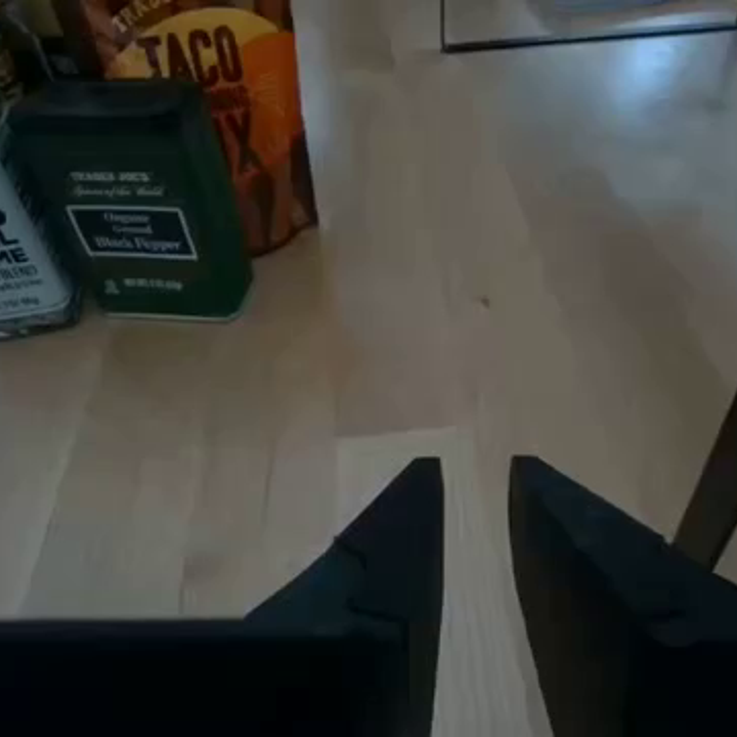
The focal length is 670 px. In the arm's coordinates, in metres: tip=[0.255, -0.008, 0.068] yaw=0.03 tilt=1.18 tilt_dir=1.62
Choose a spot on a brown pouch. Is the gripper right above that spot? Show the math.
Brown pouch: at (213, 41)
Spot straight below the gripper: (470, 678)
Gap right in the image ≈ -0.081 m
Gap up in the image ≈ 0.191 m
Image right, in the arm's axes = (cos(yaw), sin(yaw)) = (cos(0.03), sin(0.03)) = (1.000, 0.030)
Image up, in the arm's axes = (-sin(yaw), cos(yaw)) = (-0.030, 1.000)
Move = gap right * image right + gap up * image up = -0.081 * (1.000, 0.030) + 0.191 * (-0.030, 1.000) = (-0.087, 0.189) m
Goal = tip + move = (0.255, -0.008) + (-0.087, 0.189) = (0.168, 0.181) m
Distance to move = sqrt((-0.087)^2 + 0.189^2) = 0.208 m
Lined up (within 0.02 m)? 0.208 >= 0.02, so no
